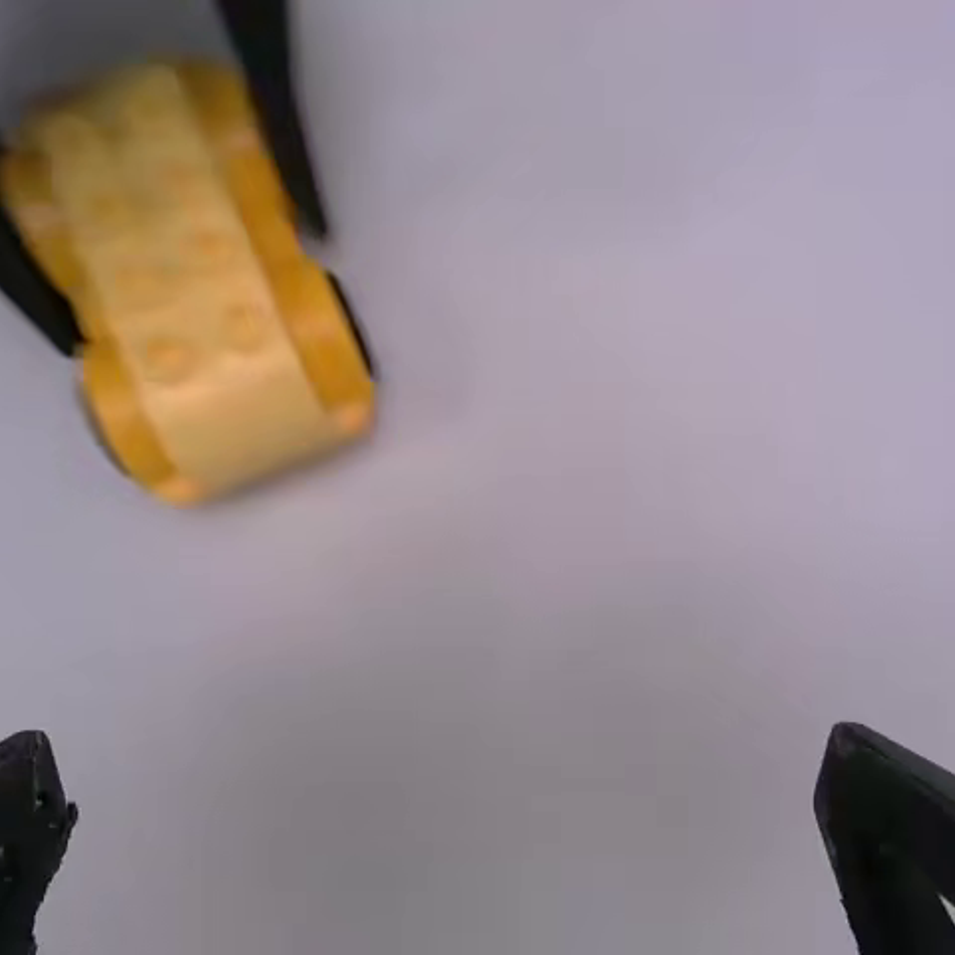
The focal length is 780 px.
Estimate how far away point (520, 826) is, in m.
0.183
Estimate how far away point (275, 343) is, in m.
0.153
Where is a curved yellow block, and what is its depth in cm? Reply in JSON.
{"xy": [223, 369], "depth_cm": 15.2}
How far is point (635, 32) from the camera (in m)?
0.203
